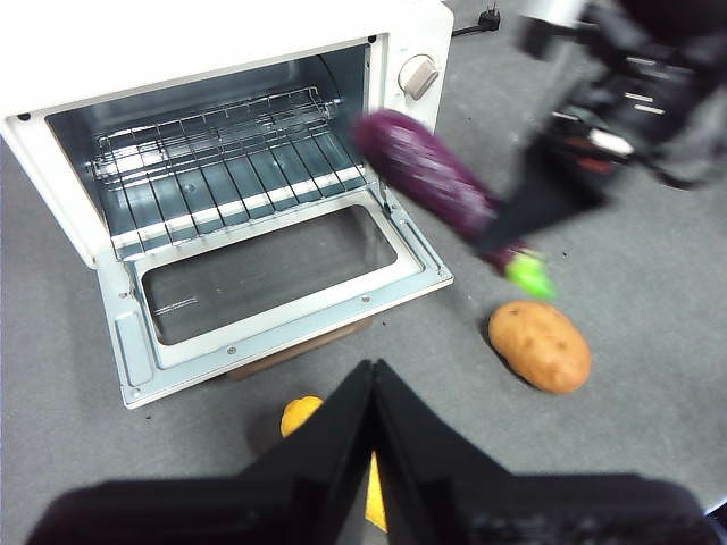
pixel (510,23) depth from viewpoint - 83.4 cm.
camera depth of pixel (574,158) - 26.9 cm.
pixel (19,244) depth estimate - 53.2 cm.
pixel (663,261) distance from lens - 55.8 cm.
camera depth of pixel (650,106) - 25.5 cm.
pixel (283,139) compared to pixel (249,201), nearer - Pixel (249,201).
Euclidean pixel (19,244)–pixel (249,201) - 24.4 cm.
